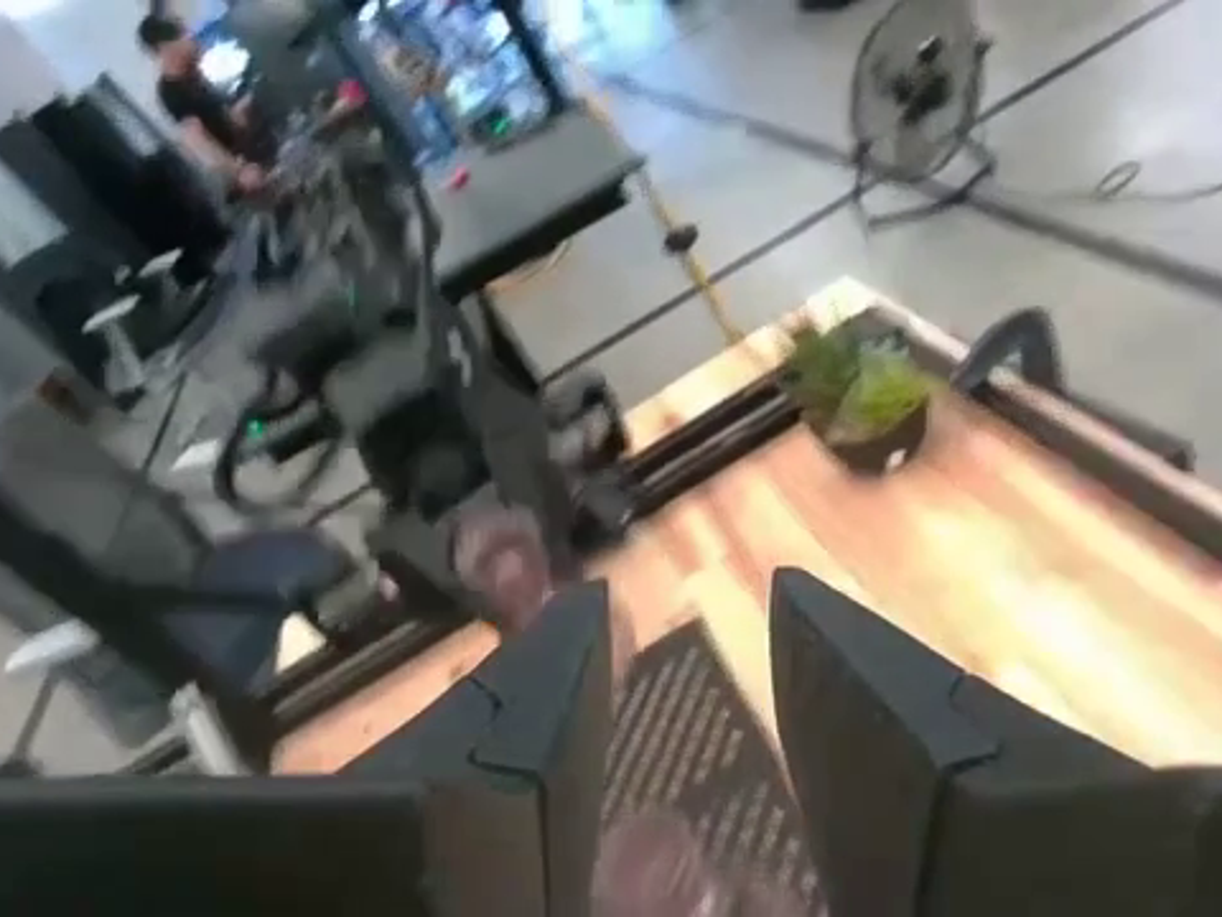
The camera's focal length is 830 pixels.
Q1. need width of the small potted plant at (859, 385)
Tell me briefly.
A1. I'd say 11.0 cm.

Q2. How far into the scene is the small potted plant at (859, 385), counting from the camera? Tell me briefly.
A2. The camera is 67.4 cm from the small potted plant at (859, 385).

